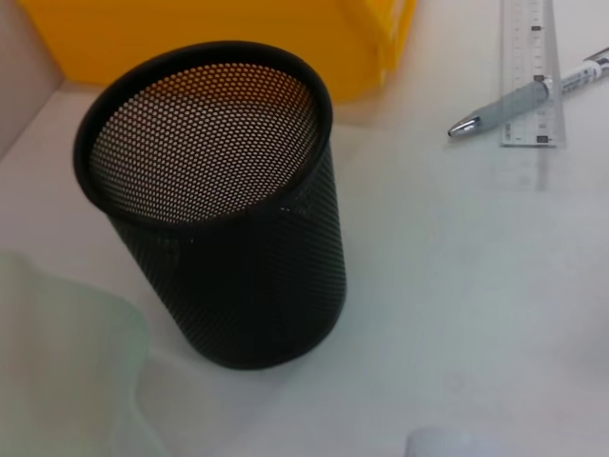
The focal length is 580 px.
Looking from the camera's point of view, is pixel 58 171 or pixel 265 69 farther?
pixel 58 171

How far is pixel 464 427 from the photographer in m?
0.217

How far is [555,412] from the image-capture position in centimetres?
21.6

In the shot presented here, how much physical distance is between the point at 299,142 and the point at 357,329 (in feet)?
0.274

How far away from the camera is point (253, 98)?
218 mm

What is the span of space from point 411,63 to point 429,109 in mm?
41

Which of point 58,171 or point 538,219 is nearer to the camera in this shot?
point 538,219

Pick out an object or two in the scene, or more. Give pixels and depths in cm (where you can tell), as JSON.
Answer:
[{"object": "ruler", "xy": [533, 71], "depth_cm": 31.3}, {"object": "pen holder", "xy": [220, 210]}]

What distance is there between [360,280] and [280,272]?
0.257 ft

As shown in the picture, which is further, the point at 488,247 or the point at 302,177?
the point at 488,247

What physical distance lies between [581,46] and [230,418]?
10.96 inches

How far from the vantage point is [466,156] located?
0.970ft

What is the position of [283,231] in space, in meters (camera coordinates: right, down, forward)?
(-0.004, 0.000, 0.175)

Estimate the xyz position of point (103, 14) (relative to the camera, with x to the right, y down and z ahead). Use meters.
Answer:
(-0.103, -0.115, 0.311)

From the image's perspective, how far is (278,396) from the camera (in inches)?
9.20

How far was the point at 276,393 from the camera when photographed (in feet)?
0.769

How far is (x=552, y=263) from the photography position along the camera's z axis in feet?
0.831

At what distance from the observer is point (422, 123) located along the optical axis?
0.314 m
